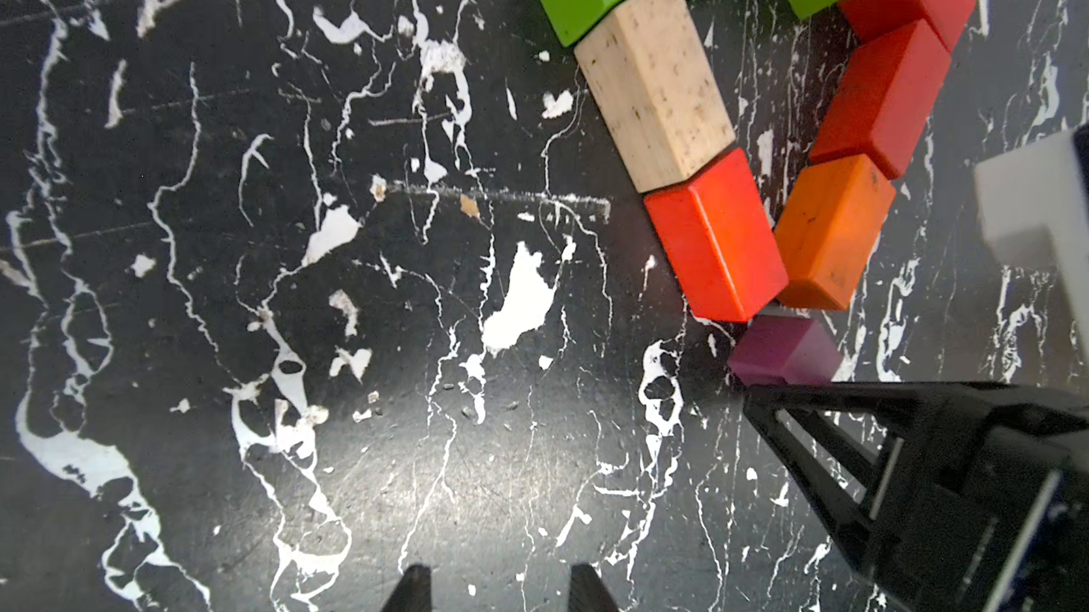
the red brick at column 714, row 237 long side: 0.06 meters
far object the red brick at column 714, row 237 vs the purple cube at column 782, row 352: the purple cube
